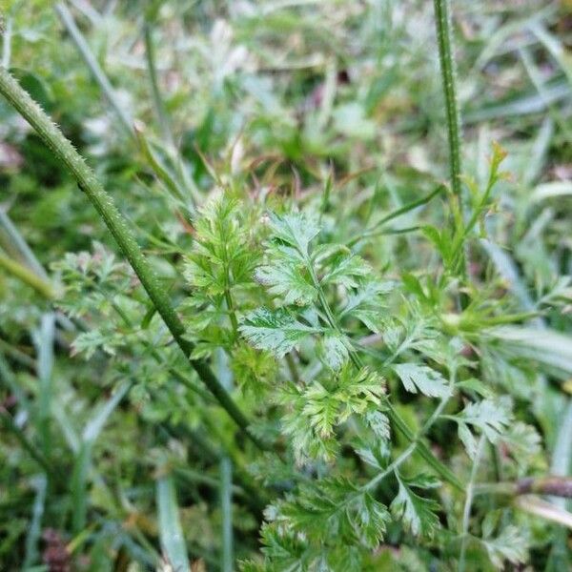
Which is the far one, the green leaflet at pixel <275, 330> or the upright stem at pixel <155, 87>? Return JSON.

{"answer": "upright stem"}

Before I do anything, I need to know how wide the upright stem at pixel <155, 87> is. Give it in cm. Return JSON.

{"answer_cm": 0.3}

How far into the scene is the thin stalk at pixel <390, 407>, counting from the camera, in cm? Return JSON.

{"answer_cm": 24.2}

